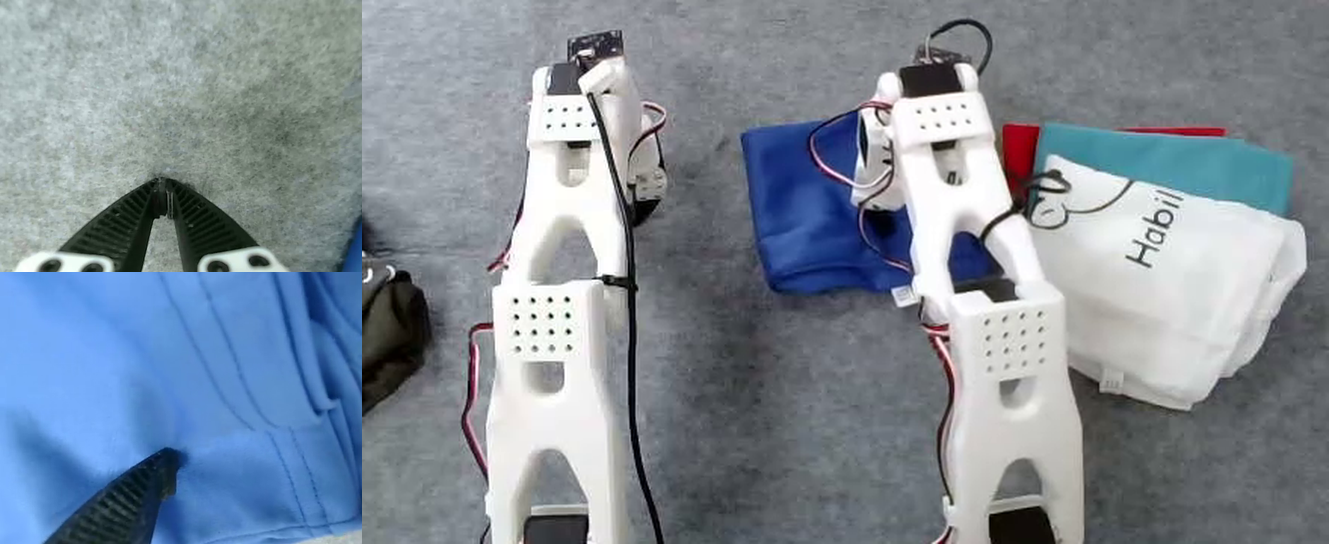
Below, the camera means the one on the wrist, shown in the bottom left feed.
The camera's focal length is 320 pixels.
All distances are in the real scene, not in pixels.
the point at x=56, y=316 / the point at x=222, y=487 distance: 9 centimeters
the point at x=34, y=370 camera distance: 12 centimeters
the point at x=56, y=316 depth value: 11 centimeters
